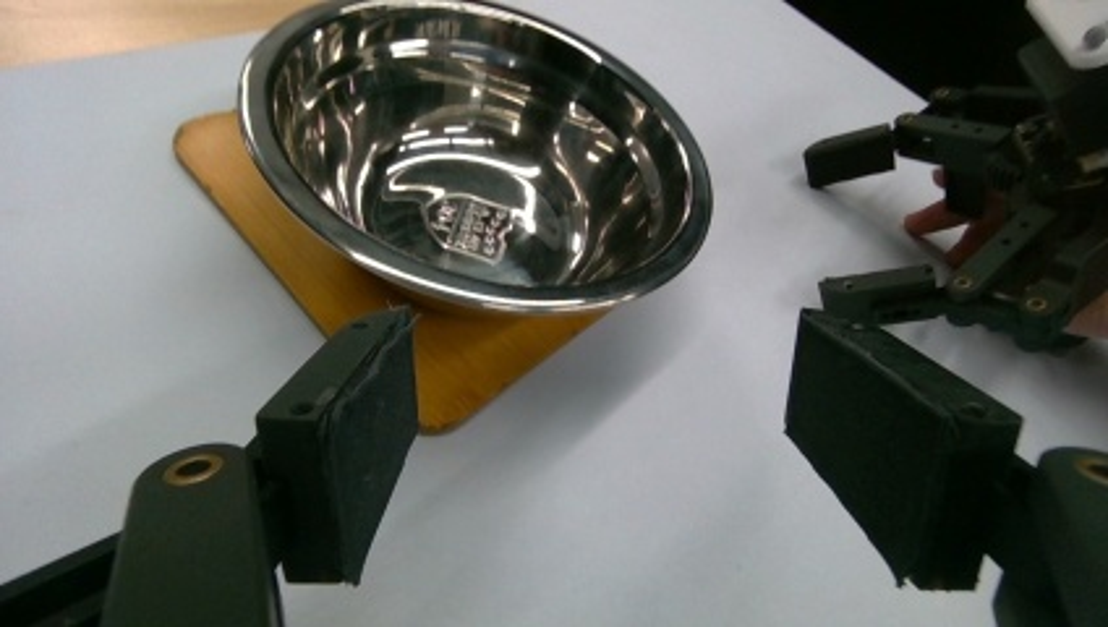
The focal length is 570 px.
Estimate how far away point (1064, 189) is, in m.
0.20
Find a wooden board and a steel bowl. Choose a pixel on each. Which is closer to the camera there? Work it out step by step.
Wooden board: at (479, 351), depth ≈ 17.4 cm
Steel bowl: at (466, 147), depth ≈ 21.5 cm
Compare the depths: 17.4 < 21.5
Answer: wooden board
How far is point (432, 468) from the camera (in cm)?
15.2
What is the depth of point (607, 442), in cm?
17.3
